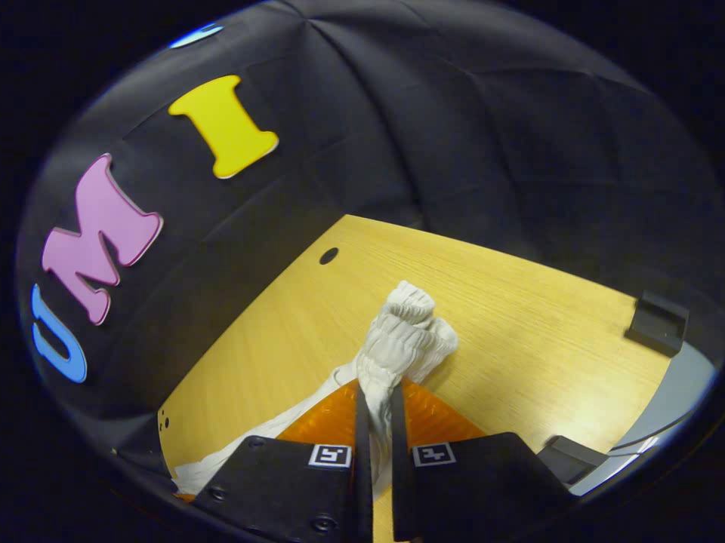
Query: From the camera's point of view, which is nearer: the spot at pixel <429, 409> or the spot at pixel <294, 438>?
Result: the spot at pixel <294, 438>
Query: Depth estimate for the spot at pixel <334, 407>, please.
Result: approx. 97 mm
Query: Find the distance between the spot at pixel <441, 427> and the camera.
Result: approx. 73 mm
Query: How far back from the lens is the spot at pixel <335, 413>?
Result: approx. 91 mm
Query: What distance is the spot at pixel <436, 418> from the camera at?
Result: approx. 81 mm
